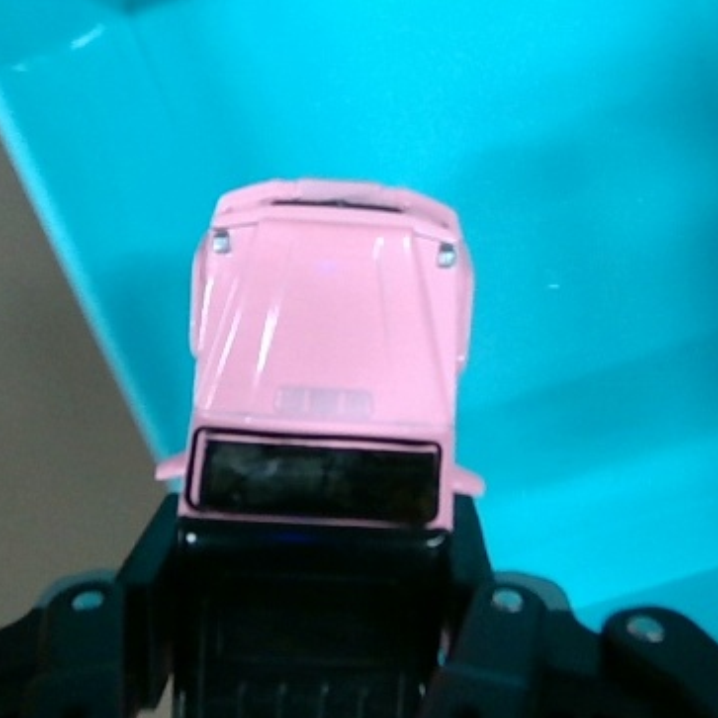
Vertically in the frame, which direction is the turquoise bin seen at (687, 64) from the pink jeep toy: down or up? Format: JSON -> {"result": "up"}
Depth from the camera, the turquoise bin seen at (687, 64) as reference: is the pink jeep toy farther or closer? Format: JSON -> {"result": "closer"}
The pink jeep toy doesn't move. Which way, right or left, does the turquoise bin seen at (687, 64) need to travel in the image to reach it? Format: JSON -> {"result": "left"}
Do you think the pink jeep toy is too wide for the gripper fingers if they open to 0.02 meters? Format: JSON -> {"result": true}
